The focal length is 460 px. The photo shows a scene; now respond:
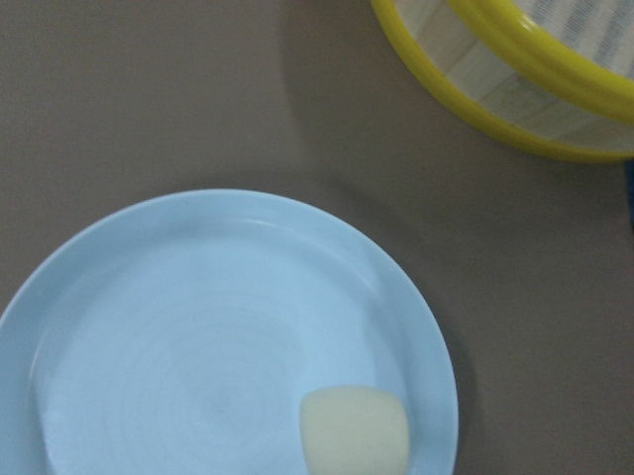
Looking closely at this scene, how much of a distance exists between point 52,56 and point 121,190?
2.55 inches

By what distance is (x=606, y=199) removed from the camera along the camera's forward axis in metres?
0.214

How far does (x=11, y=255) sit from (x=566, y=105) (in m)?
0.226

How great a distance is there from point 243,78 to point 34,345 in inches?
5.50

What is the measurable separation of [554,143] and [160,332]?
0.184 m

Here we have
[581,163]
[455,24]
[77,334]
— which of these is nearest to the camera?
[455,24]

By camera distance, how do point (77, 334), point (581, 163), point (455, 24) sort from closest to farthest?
point (455, 24) < point (77, 334) < point (581, 163)

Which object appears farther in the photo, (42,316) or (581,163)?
(581,163)

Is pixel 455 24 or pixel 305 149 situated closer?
pixel 455 24

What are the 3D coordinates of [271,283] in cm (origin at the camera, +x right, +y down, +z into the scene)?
(-2.0, 1.9, 19.7)

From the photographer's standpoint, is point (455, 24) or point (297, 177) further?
point (297, 177)

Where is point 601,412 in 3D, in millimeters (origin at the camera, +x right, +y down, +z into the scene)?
(130, 79, 210)

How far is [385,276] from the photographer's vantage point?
191 mm

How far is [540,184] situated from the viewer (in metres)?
0.212

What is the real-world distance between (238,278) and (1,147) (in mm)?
114

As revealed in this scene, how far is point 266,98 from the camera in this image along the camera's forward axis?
0.204m

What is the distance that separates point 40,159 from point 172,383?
0.362 feet

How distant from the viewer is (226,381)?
194 mm

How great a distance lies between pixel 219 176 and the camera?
20.1cm

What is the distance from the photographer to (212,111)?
202 millimetres

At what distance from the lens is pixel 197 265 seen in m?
0.195

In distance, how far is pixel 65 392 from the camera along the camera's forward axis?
0.610ft

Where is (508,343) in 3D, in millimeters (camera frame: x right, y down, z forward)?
(87, 47, 209)
